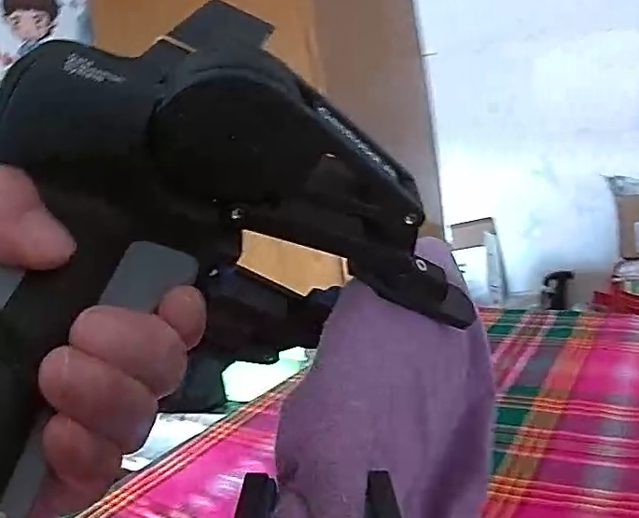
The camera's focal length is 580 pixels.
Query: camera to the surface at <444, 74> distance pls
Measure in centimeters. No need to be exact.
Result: 163 cm.
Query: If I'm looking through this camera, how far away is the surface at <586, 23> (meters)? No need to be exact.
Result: 1.34 m.
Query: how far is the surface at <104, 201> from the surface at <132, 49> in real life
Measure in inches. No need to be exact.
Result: 62 in.
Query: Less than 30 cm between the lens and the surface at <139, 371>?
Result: Yes.
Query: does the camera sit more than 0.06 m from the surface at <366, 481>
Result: Yes.
